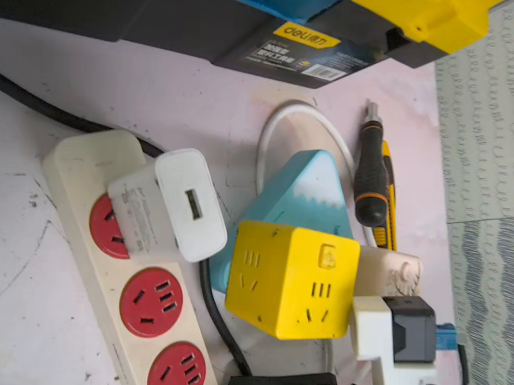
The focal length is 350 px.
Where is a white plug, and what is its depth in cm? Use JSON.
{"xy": [173, 203], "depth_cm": 15.0}
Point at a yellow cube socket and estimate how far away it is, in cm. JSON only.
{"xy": [291, 281], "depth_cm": 19.3}
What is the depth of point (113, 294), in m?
0.188
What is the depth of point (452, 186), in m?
0.634
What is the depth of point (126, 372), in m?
0.197
